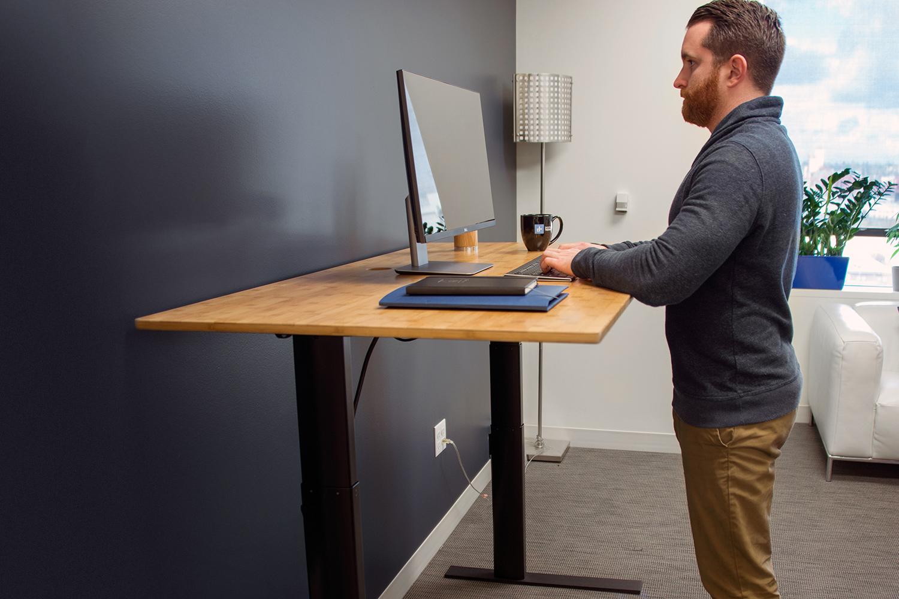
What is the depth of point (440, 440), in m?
2.523
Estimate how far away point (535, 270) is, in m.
1.471
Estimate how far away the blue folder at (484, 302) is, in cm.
110.5
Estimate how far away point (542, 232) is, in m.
2.006
